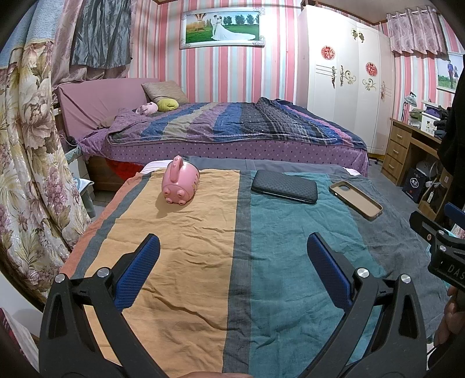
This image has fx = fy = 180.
- Width across the pink piggy bank, please. Answer in a sentence.
- It measures about 2.9 in.
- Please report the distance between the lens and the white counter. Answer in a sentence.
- I'd need a view that shows the white counter, and this one doesn't.
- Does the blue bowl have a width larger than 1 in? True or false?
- There isn't a blue bowl in this view.
